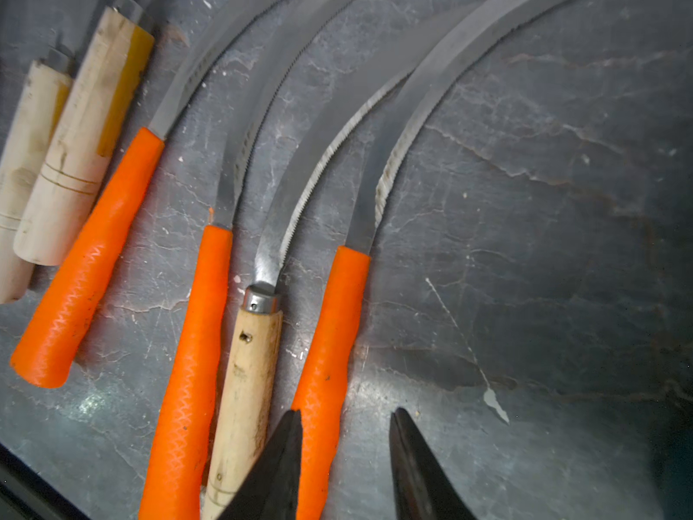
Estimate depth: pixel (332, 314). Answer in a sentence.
Pixel (332, 314) sits 13.0 centimetres from the camera.
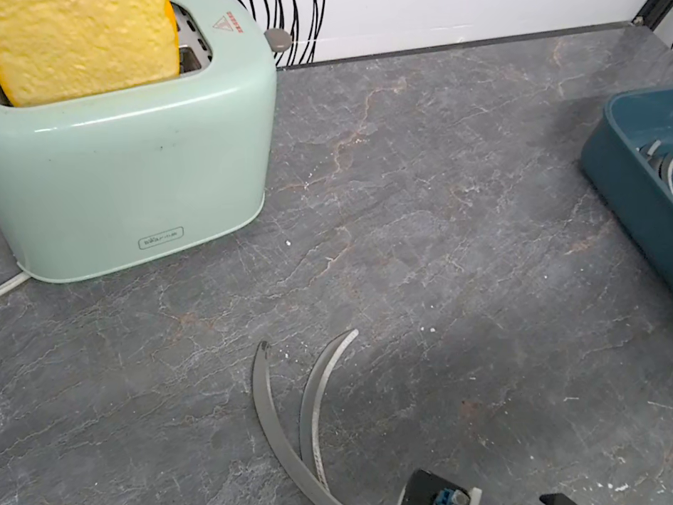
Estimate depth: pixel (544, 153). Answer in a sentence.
Pixel (544, 153) sits 63.1 centimetres from the camera.
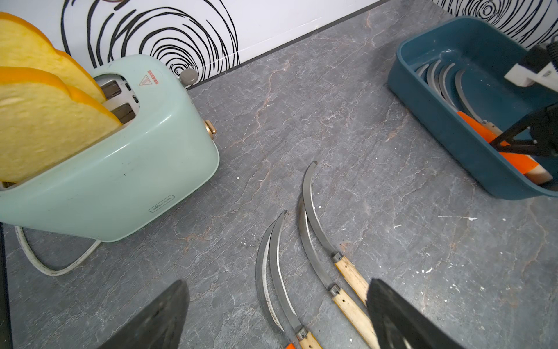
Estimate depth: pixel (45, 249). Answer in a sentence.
Pixel (45, 249) sits 31.5 centimetres from the camera.
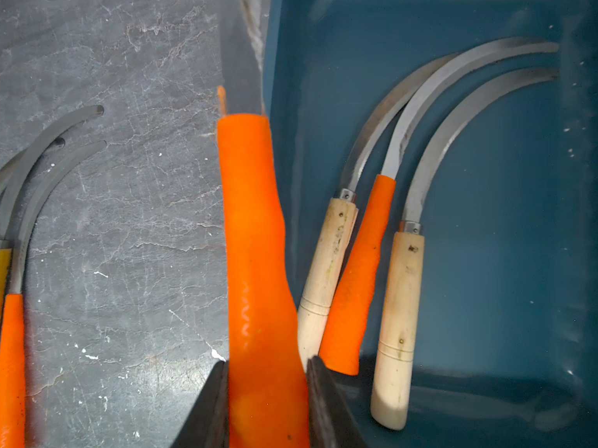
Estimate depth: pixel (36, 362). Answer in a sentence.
Pixel (36, 362) sits 22.7 centimetres from the camera.
